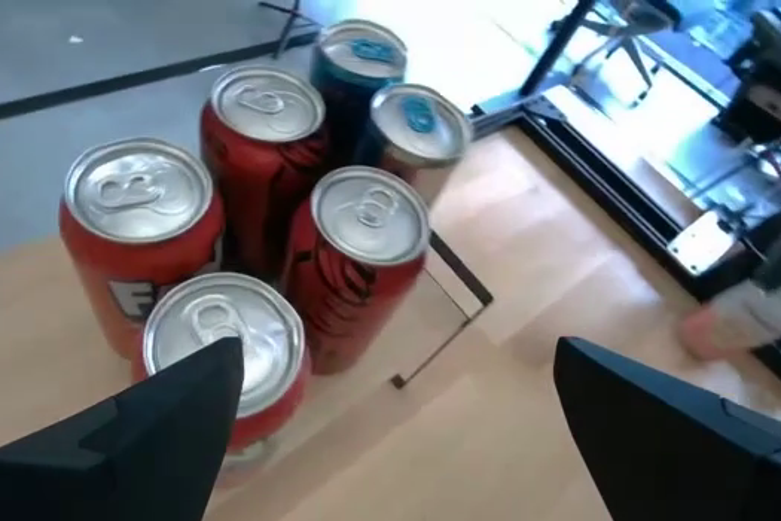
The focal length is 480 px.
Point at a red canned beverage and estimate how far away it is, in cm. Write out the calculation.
Pixel: (142, 206)
Edge pixels: (77, 269), (221, 206)
Apparent span = √((221 − 77)² + (269 − 206)²) = 157 px
Actual span ≈ 6.2 cm
Distance = focal length × actual span ÷ apparent span = 480 × 6.2 ÷ 157 = 19.0 cm
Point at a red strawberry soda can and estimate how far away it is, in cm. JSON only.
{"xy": [264, 140], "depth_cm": 22.1}
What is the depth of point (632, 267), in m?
0.642
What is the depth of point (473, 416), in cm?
47.2
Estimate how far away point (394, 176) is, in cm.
22.5
